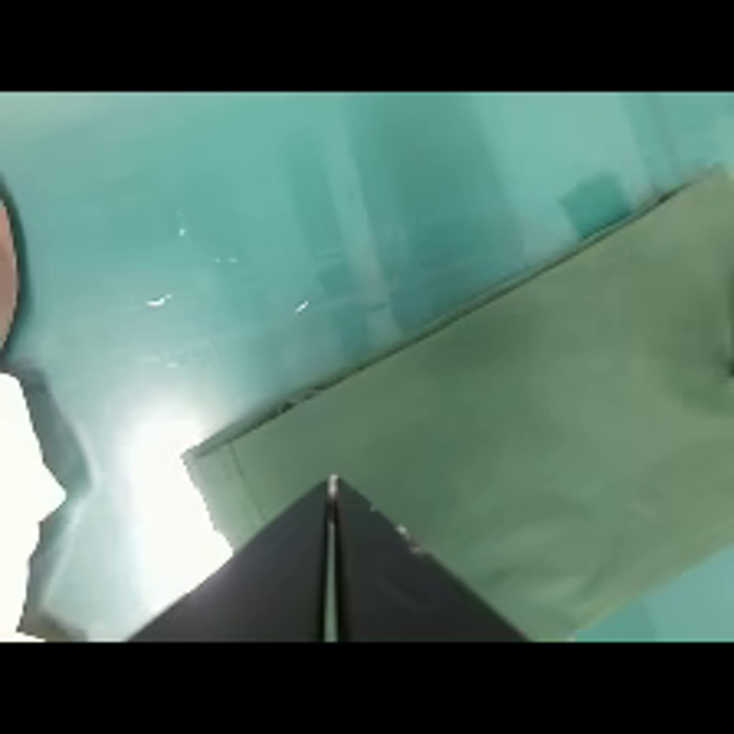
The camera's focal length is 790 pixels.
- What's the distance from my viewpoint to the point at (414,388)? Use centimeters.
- roughly 40.5 cm
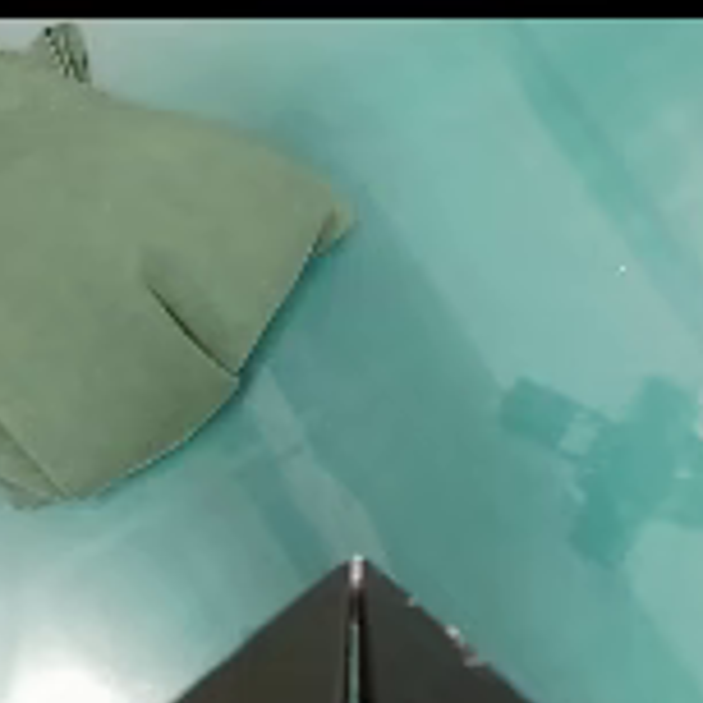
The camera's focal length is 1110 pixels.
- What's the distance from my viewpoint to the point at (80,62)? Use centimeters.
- roughly 51.9 cm
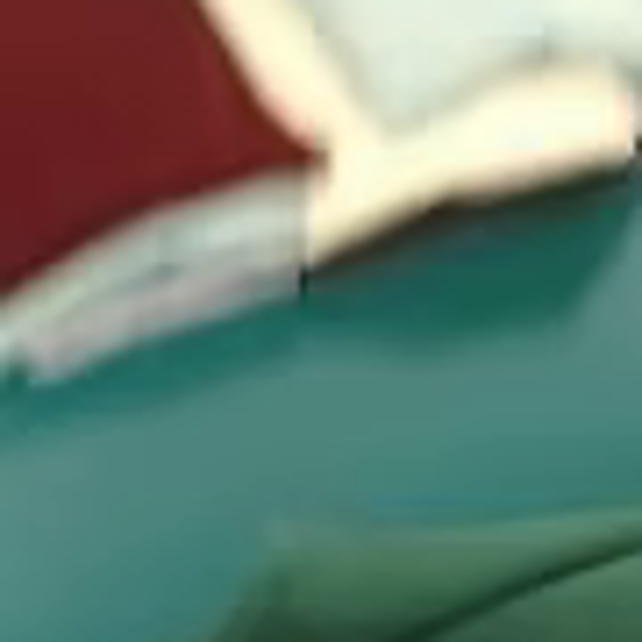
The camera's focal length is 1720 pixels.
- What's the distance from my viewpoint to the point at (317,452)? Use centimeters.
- roughly 70.3 cm
